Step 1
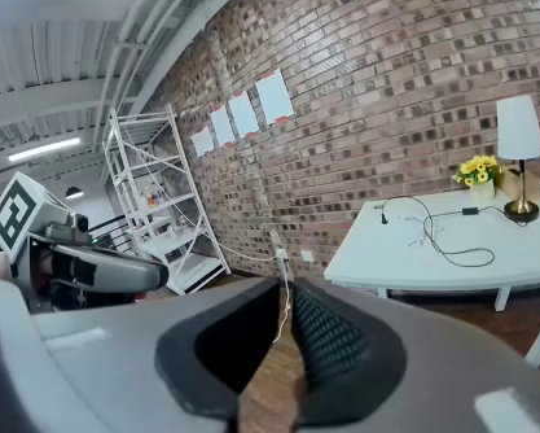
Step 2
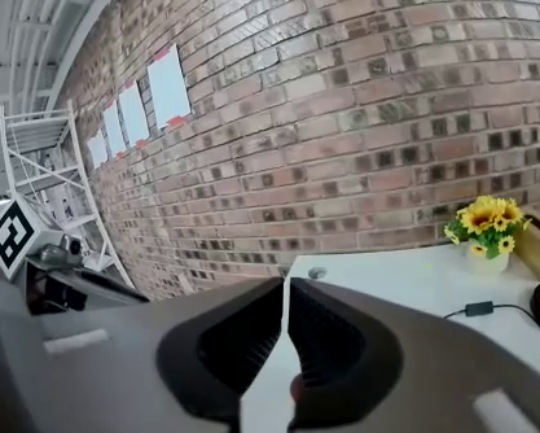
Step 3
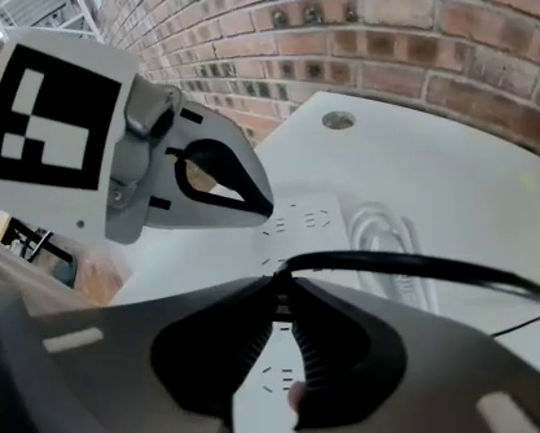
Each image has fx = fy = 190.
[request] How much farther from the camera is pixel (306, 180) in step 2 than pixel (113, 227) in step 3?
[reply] 0.47m.
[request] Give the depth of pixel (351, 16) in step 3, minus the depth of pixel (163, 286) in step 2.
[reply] -1.11m.
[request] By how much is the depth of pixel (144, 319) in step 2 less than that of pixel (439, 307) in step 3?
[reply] 0.07m.
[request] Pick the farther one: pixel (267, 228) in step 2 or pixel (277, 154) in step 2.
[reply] Pixel (267, 228) in step 2.
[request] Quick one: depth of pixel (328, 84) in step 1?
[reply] 0.84m.
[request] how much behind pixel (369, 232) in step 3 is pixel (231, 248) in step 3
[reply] 0.05m.
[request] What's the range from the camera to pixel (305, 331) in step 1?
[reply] 0.10m.
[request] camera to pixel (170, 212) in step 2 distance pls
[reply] 0.92m.
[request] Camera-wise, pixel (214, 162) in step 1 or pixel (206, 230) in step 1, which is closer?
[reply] Pixel (214, 162) in step 1.
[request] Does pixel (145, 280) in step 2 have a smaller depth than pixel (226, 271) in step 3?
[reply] Nope.
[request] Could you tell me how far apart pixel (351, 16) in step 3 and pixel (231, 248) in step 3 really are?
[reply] 0.39m.
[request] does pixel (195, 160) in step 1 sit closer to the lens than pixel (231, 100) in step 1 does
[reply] Nope.
